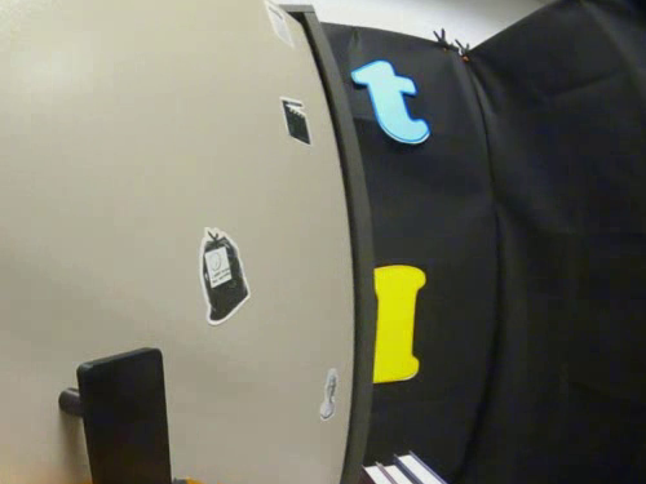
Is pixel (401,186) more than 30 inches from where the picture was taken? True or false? true
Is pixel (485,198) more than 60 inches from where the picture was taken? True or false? false
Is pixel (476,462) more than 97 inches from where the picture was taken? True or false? false
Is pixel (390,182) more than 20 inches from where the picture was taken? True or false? true
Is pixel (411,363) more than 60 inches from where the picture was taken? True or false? false
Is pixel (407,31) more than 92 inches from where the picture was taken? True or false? false
